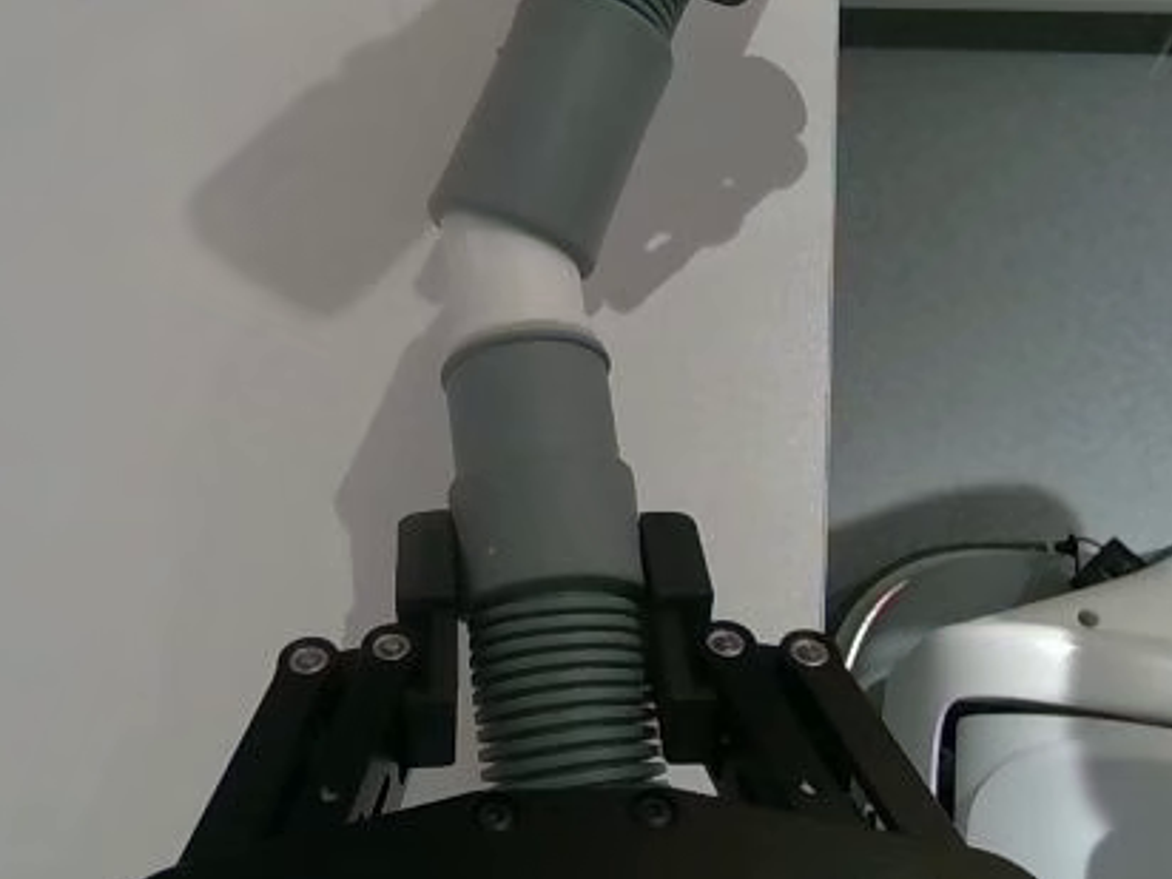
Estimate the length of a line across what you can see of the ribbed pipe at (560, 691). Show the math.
Real span ≈ 2.2 cm
Endpoints: (477, 699), (644, 683)
Span in the image = √((644 - 477)² + (699 - 683)²) = 168 px
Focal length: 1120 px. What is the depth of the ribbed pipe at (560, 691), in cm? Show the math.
Depth = focal length · real span / span in the image = 1120 · 2.2 / 168 = 14.7 cm
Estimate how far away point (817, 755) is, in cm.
12.5
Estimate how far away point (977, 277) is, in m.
1.101
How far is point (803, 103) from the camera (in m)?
0.288
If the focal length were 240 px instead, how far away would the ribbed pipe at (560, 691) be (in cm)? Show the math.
Depth = focal length · real span / span in the image = 240 · 2.2 / 168 = 3.1 cm
